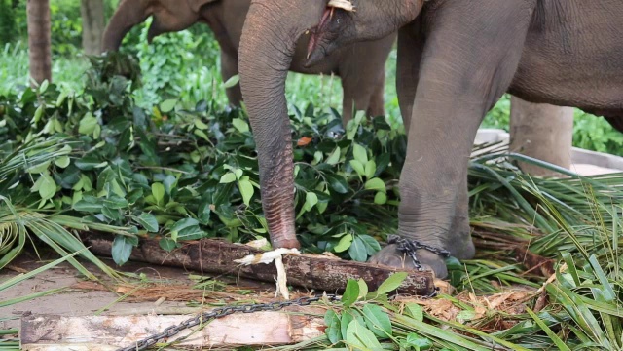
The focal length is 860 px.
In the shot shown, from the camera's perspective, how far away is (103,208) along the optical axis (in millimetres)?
3887

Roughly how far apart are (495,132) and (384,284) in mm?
6012

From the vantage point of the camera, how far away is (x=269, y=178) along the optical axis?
349 cm

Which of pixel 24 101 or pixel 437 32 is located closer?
pixel 437 32

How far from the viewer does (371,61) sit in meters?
6.87

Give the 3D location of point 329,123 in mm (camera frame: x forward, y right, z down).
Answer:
(5125, 107, -310)

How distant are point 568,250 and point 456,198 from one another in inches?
26.3

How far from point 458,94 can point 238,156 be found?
1.21 m

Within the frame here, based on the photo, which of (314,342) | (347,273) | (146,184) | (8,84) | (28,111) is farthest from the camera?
(8,84)

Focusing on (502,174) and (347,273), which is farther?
(502,174)

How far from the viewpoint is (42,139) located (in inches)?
184

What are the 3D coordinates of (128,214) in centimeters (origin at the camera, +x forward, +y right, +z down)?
(401, -85, 18)

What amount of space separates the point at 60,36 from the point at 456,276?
12.8 metres

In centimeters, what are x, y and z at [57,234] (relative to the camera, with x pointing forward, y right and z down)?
(387, -114, 26)

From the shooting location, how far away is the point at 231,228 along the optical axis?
4117 mm

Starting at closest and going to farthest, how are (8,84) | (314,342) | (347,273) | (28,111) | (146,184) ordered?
(314,342) < (347,273) < (146,184) < (28,111) < (8,84)

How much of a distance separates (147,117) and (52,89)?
2.16ft

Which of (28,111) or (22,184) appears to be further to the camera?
(28,111)

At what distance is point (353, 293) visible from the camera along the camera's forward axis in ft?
9.93

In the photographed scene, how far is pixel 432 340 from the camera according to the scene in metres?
2.89

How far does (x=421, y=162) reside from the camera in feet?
12.3

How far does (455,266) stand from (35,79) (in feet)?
13.4

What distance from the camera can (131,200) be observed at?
4.04m
